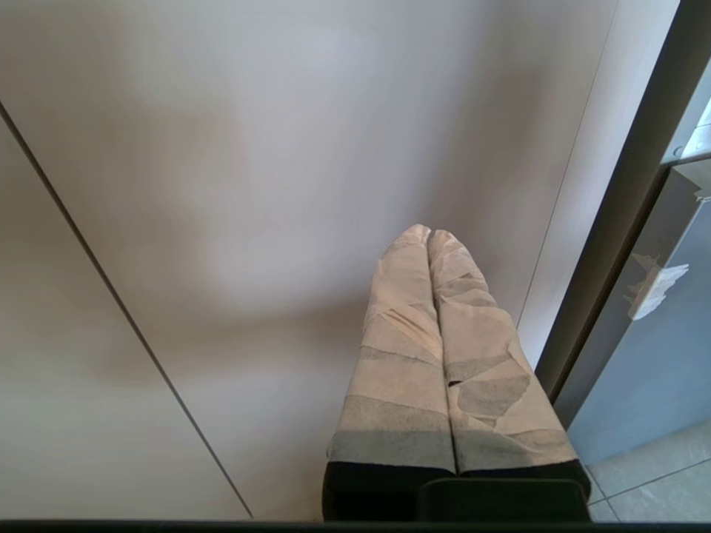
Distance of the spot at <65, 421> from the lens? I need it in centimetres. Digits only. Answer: 54.7
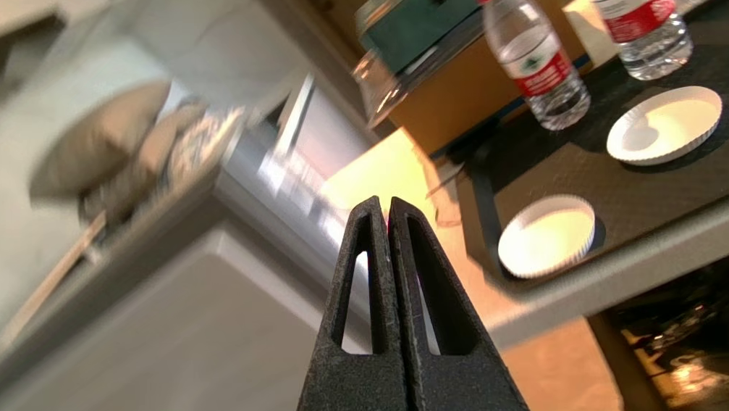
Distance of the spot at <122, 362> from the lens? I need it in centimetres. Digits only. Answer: 38.6
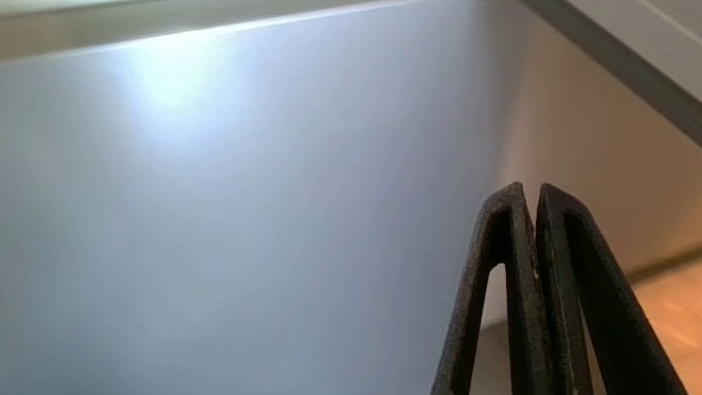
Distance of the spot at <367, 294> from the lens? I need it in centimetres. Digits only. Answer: 88.8
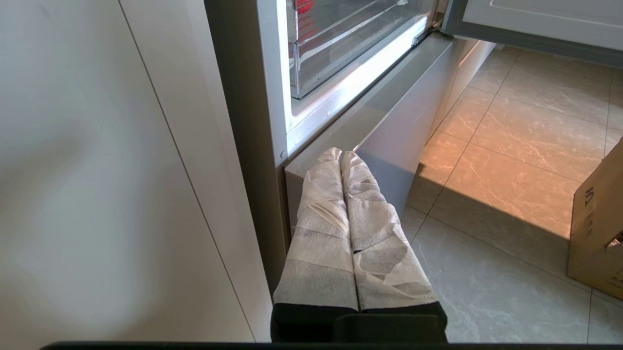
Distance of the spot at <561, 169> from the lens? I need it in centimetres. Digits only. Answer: 153.6
